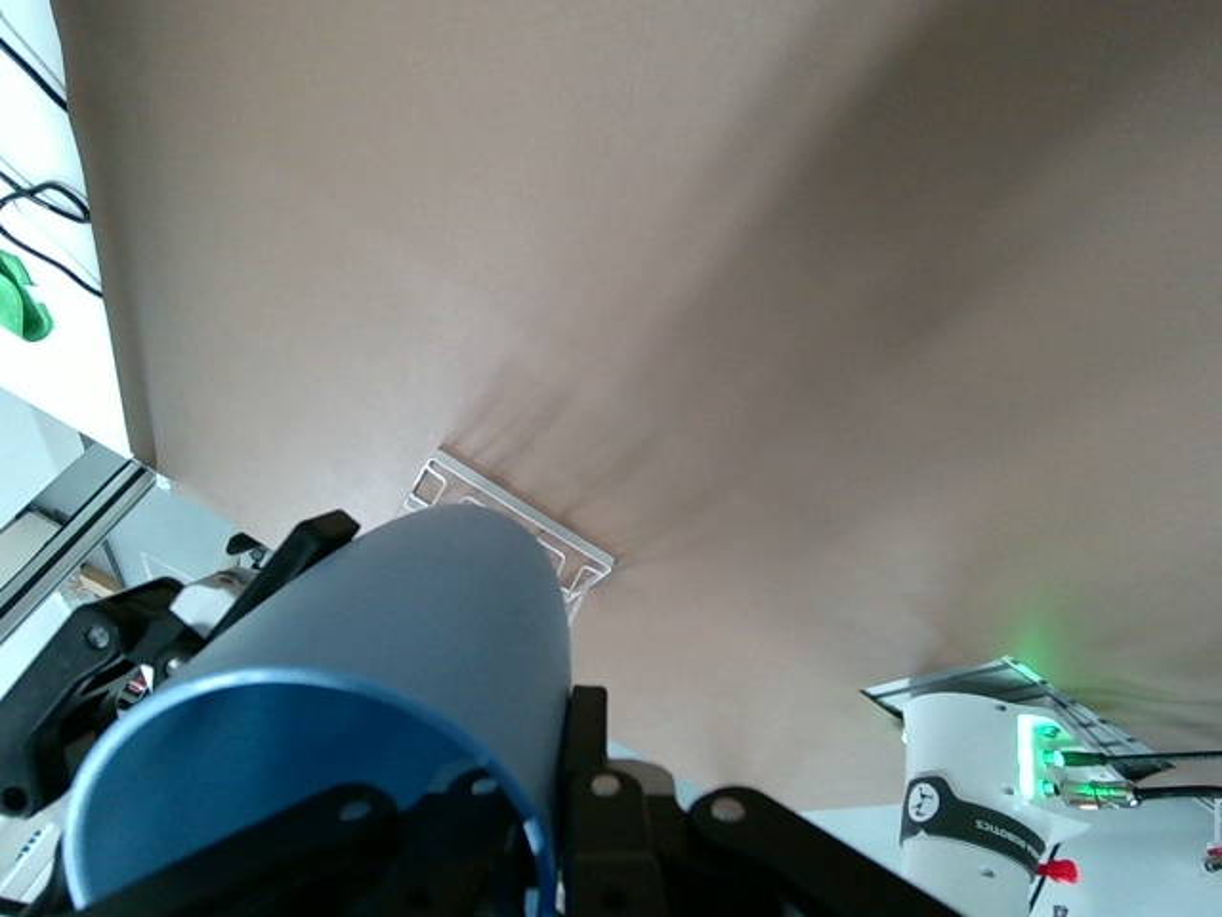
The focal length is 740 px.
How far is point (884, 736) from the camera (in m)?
0.897
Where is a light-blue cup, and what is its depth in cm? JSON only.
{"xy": [405, 667], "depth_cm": 12.2}
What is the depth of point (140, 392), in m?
0.933
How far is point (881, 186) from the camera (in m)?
0.402
